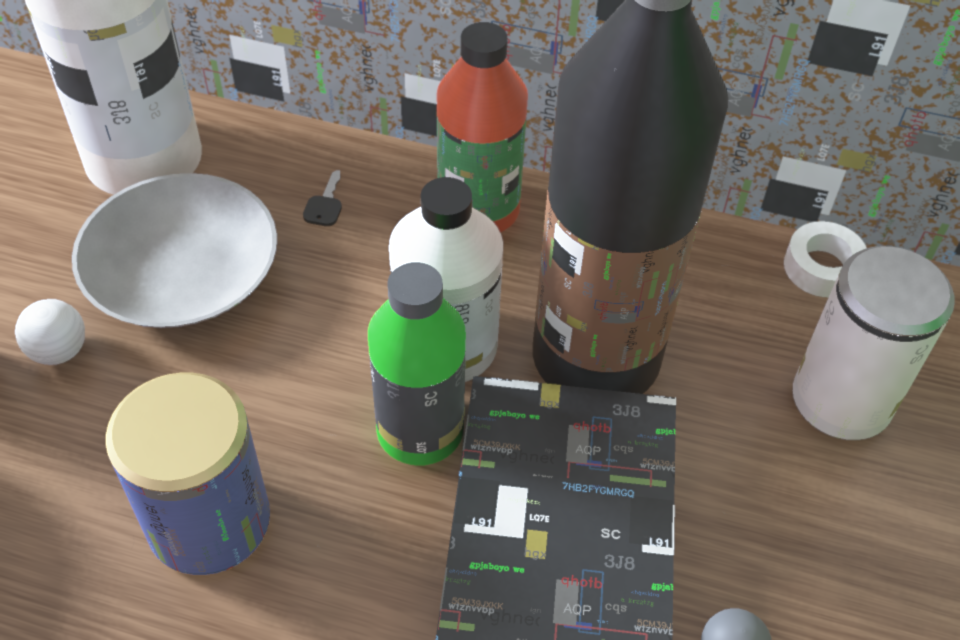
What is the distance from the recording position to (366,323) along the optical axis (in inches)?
31.37

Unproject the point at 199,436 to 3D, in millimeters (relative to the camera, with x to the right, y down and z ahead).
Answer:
(-148, 61, 612)

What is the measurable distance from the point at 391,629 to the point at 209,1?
703 millimetres

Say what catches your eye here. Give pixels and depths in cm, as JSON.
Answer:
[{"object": "bottle", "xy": [418, 368], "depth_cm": 64.7}, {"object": "can", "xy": [871, 341], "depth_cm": 66.6}]

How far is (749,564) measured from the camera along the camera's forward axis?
0.695 m

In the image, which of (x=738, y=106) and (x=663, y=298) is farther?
(x=738, y=106)

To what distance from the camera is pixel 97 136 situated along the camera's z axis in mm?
815

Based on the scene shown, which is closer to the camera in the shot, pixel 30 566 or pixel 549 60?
pixel 30 566

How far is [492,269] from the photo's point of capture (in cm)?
69.6

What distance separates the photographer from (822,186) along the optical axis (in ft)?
3.551

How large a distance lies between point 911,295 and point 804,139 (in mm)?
411

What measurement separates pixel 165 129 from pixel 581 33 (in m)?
0.390

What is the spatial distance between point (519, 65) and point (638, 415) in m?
0.465

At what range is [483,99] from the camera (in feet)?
2.467

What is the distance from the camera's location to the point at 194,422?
61.7 cm

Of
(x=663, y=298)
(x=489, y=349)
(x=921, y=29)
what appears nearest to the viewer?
(x=663, y=298)

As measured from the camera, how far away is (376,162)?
89.0 cm

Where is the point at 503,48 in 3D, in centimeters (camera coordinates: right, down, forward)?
(1.5, -17.2, 73.6)
